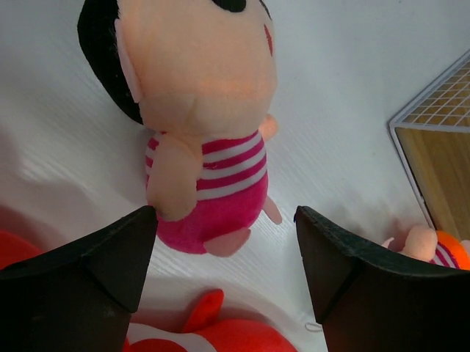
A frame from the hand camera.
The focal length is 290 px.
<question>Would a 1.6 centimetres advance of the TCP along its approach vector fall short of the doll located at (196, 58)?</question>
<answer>Yes</answer>
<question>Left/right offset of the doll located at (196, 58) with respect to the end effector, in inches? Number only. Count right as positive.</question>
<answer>-0.4</answer>
